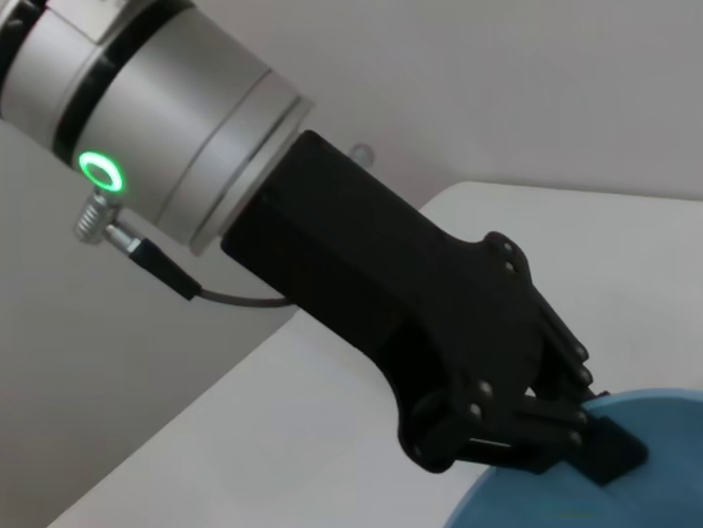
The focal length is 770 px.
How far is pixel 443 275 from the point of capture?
0.248 metres

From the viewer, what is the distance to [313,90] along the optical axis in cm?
90.7

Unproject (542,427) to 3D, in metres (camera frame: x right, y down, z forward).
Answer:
(0.062, 0.053, 0.254)

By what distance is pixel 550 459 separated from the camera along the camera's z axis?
270 millimetres

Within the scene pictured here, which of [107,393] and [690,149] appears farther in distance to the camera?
[107,393]

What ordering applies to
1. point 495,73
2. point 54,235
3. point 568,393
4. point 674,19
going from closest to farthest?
1. point 568,393
2. point 674,19
3. point 495,73
4. point 54,235

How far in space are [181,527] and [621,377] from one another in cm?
34.2

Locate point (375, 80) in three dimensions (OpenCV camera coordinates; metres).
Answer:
(0.024, -0.189, 0.799)

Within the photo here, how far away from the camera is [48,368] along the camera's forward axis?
0.986m

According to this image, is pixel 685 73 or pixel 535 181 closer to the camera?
pixel 685 73

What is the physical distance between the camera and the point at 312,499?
536 mm

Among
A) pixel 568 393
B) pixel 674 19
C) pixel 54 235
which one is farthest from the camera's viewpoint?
pixel 54 235

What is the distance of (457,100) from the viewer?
0.718 metres

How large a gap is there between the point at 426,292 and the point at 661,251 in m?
0.363

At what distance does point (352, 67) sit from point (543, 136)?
24.3 cm

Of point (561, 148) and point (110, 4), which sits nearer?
point (110, 4)

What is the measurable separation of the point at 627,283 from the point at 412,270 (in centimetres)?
34.4

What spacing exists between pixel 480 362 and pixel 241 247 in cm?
8.2

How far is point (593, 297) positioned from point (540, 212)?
158mm

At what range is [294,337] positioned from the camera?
0.757m

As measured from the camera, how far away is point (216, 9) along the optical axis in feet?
3.058

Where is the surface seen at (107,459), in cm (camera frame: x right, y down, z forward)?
(-32.8, 26.2, 106.1)

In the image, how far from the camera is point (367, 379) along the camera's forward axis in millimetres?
621
